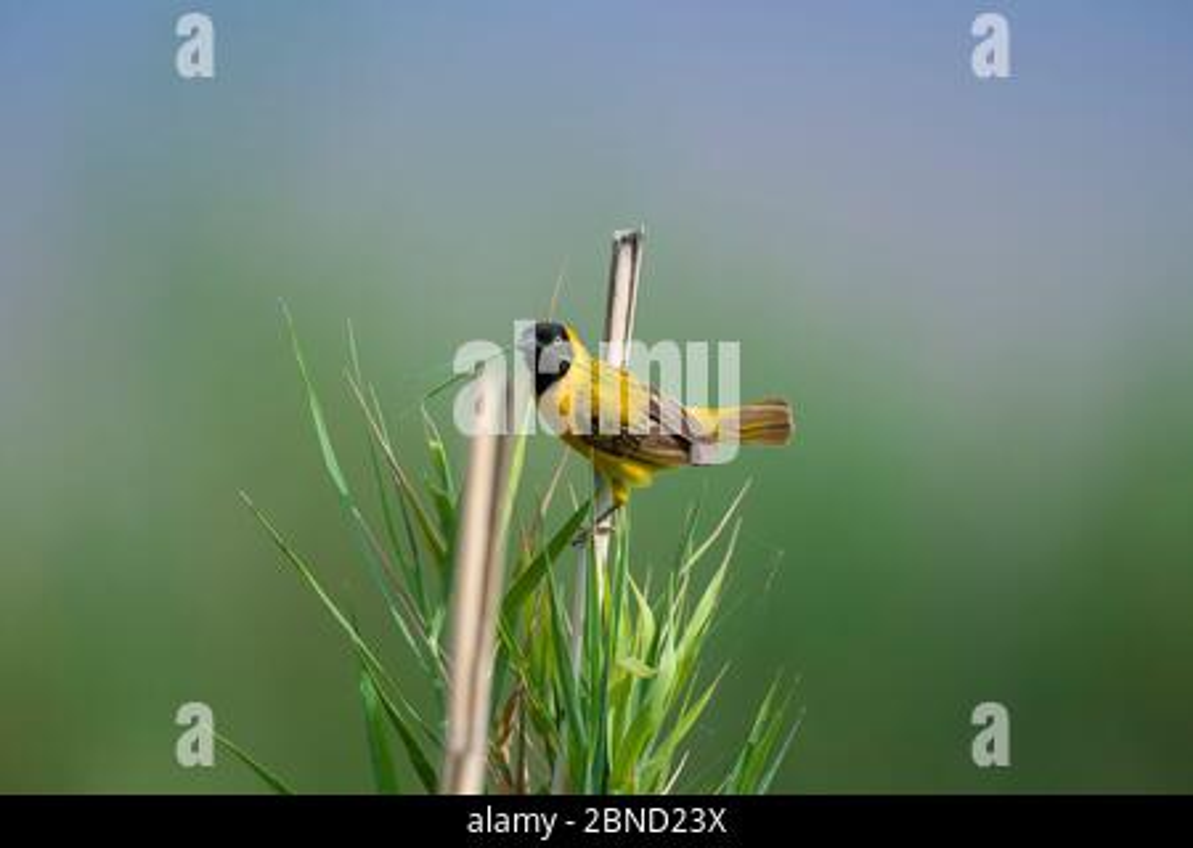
How far does the yellow weaver bird at (634, 414) sit from the green grass blade at (377, 735) (inches)? Digits only. 10.8
The yellow weaver bird or the green grass blade at (377, 735): which one is farther away from the camera? yellow weaver bird
